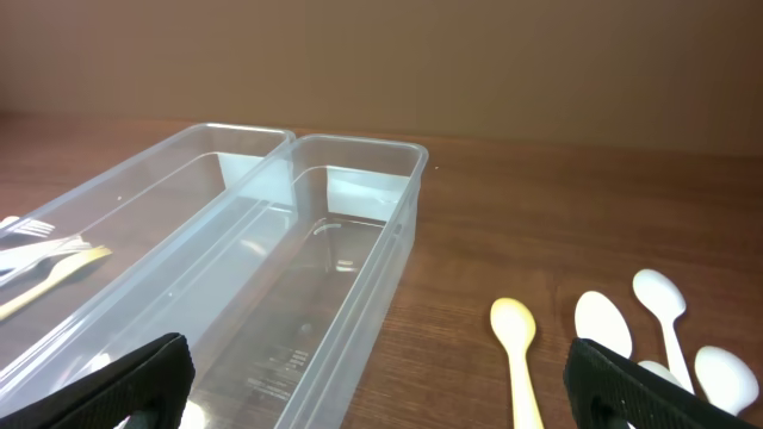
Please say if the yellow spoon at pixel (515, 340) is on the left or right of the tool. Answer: right
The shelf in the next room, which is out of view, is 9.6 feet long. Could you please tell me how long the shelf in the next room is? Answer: The shelf in the next room is 9.6 feet long.
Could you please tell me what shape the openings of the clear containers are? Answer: They are long rectangles with rounded corners.
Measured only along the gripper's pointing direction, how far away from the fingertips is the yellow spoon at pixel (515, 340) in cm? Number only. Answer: 15.2
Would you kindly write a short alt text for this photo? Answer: Clear bins and plastic utensils on a wooden table
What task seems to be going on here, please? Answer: Sorting plastic cutlery into bins
